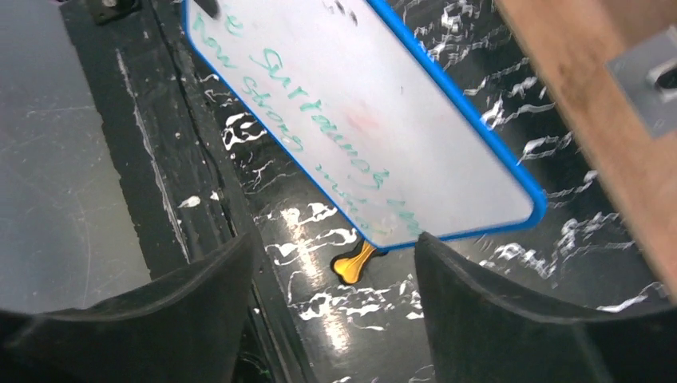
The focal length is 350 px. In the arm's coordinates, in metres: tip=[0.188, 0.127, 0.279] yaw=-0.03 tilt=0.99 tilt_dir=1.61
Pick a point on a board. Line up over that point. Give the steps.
Board: pixel (574, 33)
Going straight down, the gripper lands at: (353, 234)
Error right in the picture ~ 0.258 m
Error up in the picture ~ 0.225 m
Picture right, in the arm's axes = (cos(yaw), sin(yaw)) = (cos(-0.03), sin(-0.03)) = (1.000, -0.030)
Picture up, in the arm's axes = (-sin(yaw), cos(yaw)) = (0.030, 1.000)
Move = error right * picture right + error up * picture up = 0.258 * (1.000, -0.030) + 0.225 * (0.030, 1.000) = (0.265, 0.217) m
Goal = tip + move = (0.188, 0.127) + (0.265, 0.217) = (0.453, 0.344) m
Distance to move = sqrt(0.265**2 + 0.217**2) = 0.343 m
Lined up to begin with (within 0.02 m)? 0.343 >= 0.02, so no
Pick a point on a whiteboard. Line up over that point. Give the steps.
Whiteboard: pixel (330, 72)
Going straight down, the gripper lands at: (353, 234)
Error right in the picture ~ -0.003 m
Error up in the picture ~ 0.110 m
Picture right, in the arm's axes = (cos(yaw), sin(yaw)) = (cos(-0.03), sin(-0.03)) = (1.000, -0.030)
Picture up, in the arm's axes = (-sin(yaw), cos(yaw)) = (0.030, 1.000)
Move = error right * picture right + error up * picture up = -0.003 * (1.000, -0.030) + 0.110 * (0.030, 1.000) = (0.000, 0.110) m
Goal = tip + move = (0.188, 0.127) + (0.000, 0.110) = (0.188, 0.237) m
Distance to move = sqrt(0.000**2 + 0.110**2) = 0.110 m
Lined up to begin with (within 0.02 m)? 0.110 >= 0.02, so no
